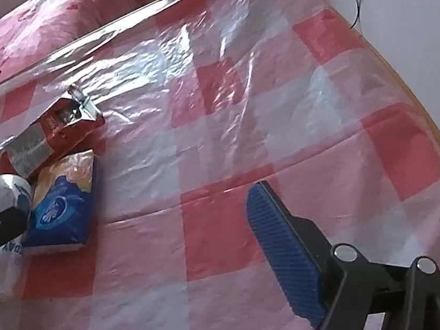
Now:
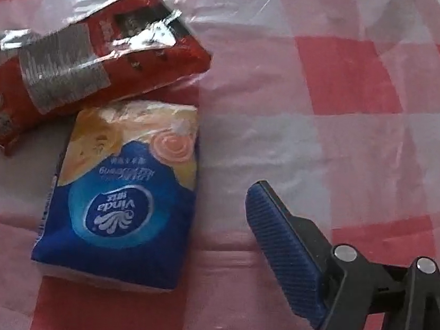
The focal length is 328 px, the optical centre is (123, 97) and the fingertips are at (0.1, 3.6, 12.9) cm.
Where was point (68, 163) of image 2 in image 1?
[35, 199]
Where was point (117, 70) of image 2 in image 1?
[55, 142]
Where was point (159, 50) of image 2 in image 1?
[74, 123]
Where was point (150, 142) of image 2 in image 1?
[66, 174]
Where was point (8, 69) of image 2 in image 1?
[3, 159]
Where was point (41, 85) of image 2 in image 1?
[20, 163]
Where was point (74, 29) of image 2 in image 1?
[32, 127]
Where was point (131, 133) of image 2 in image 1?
[59, 173]
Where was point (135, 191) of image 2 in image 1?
[58, 199]
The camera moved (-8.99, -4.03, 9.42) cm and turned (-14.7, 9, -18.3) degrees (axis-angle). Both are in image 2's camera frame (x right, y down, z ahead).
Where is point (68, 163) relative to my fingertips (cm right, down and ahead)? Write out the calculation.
In image 1: (35, 199)
Lens distortion: too large to triangulate
Depth ~ 13.0 cm
Right of the camera = (x - centre x) * depth / focal length = (68 - 123) * 13.0 / 328 = -2.2 cm
Down from the camera = (y - centre y) * depth / focal length = (163 - 97) * 13.0 / 328 = 2.6 cm
Offset = (right, down, depth) - fingertips = (-2.2, 2.6, 13.0) - (0.1, 3.6, 12.9) = (-2.3, -1.0, 0.1) cm
Between the fingers? maybe
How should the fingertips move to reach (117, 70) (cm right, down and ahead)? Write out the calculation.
In image 1: (55, 142)
Lens distortion: small
Without the rotation = (55, 142) rotated by (14.7, -9, 18.3) degrees = (1, 25)
Shift in x = 1 - 117 = -116 px
Pixels from centre = 1 - 123 = -122 px
Depth = (focal length * move right - pixels from centre * move ahead) / shift = (328 * (-8.99) - (-122) * 9.42) / (-116) = (-2948.72 - (-1149.24)) / (-116) = -1799.48 / (-116) = 15.5 cm
Right of the camera = (x - centre x) * depth / focal length = (117 - 123) * 15.5 / 328 = -0.3 cm
Down from the camera = (y - centre y) * depth / focal length = (70 - 97) * 15.5 / 328 = -1.3 cm
Offset = (right, down, depth) - fingertips = (-0.3, -1.3, 15.5) - (0.1, 3.6, 12.9) = (-0.4, -4.9, 2.6) cm
Between the fingers? no
